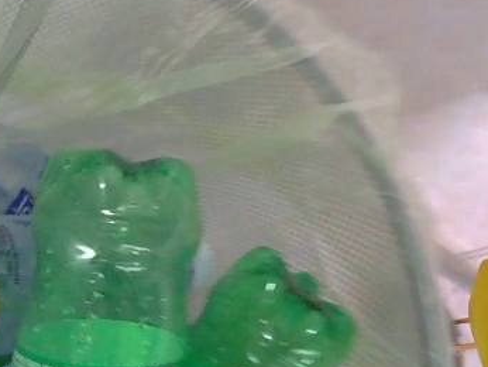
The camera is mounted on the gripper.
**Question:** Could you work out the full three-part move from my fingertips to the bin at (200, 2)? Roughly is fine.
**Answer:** left 1 centimetre; up 0 centimetres; forward 15 centimetres

